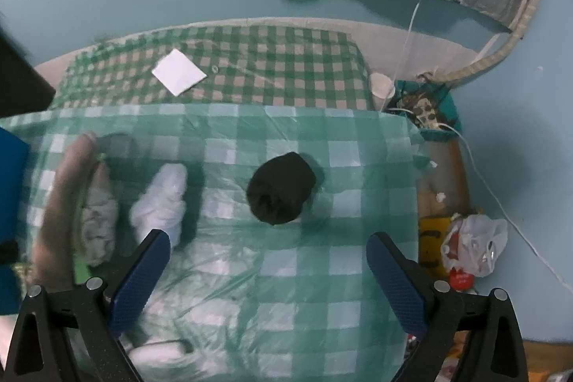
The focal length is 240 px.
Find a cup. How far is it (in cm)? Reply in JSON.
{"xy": [382, 85], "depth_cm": 80.7}
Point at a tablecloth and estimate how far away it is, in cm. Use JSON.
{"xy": [316, 284], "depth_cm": 21.8}
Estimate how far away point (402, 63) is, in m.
0.853
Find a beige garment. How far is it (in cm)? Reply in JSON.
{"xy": [64, 209], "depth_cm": 18.6}
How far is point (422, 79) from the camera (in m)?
0.922
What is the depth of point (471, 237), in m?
0.577
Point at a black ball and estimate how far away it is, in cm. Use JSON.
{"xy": [281, 188], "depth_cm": 21.9}
